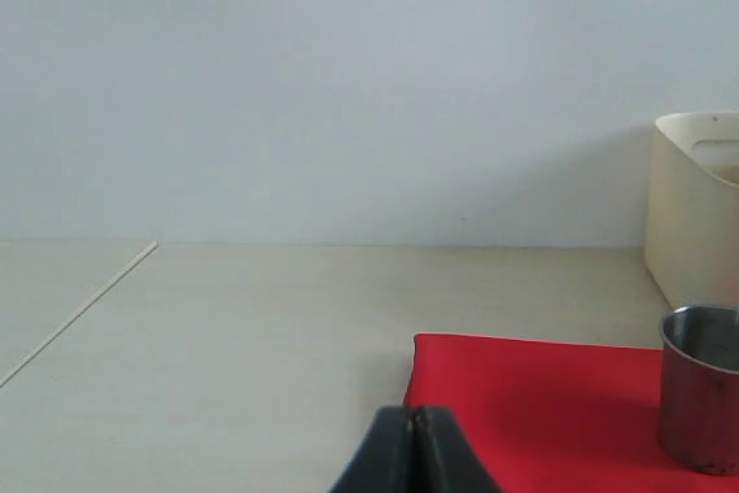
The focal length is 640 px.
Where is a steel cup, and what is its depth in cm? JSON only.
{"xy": [726, 388], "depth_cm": 33.6}
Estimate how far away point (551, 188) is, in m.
0.63
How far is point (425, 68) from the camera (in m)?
0.58
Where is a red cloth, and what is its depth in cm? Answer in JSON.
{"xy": [584, 453], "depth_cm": 38.0}
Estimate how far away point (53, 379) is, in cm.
48.0
